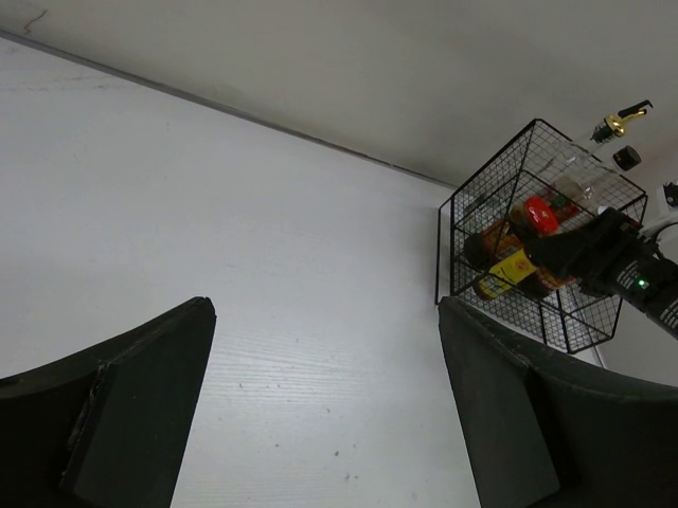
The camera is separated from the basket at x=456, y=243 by 75 centimeters.
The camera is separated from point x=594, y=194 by 63 centimeters.
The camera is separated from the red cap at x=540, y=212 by 59 centimeters.
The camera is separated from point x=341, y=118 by 70 centimeters.
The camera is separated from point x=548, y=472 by 7 centimeters.
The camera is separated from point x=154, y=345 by 10 centimeters.
